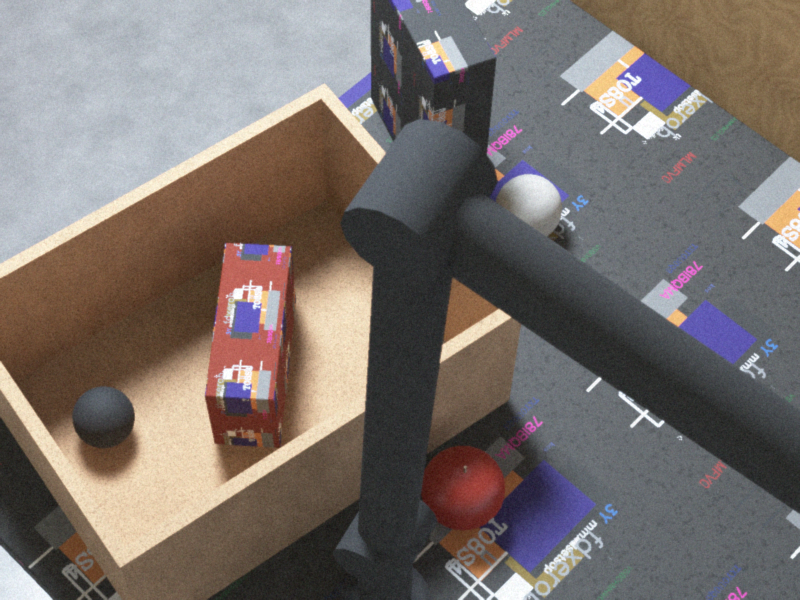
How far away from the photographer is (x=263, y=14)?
2827 millimetres

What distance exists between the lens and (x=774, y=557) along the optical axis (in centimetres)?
142.1

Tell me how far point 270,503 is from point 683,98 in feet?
2.195

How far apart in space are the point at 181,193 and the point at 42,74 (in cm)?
141.1

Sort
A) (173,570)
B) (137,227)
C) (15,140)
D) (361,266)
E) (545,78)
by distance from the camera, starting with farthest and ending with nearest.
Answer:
(15,140) > (545,78) > (361,266) > (137,227) > (173,570)

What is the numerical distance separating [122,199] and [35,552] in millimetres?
326

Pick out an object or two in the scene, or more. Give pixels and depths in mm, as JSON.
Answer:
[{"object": "box", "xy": [431, 66], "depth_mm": 1431}]

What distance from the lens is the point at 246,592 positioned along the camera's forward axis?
139.9 centimetres

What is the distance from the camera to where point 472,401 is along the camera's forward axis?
1441 mm

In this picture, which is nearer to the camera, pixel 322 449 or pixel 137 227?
pixel 322 449

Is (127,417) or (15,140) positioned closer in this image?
(127,417)

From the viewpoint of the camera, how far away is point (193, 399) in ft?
4.896

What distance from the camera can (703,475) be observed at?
4.795 ft

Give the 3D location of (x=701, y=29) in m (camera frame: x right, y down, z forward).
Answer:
(0.311, -0.279, 1.627)

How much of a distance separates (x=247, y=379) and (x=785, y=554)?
0.508 m

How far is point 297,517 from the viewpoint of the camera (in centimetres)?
138.5

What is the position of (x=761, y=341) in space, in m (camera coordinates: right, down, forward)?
(0.351, 0.040, 1.534)

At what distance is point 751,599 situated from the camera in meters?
1.401
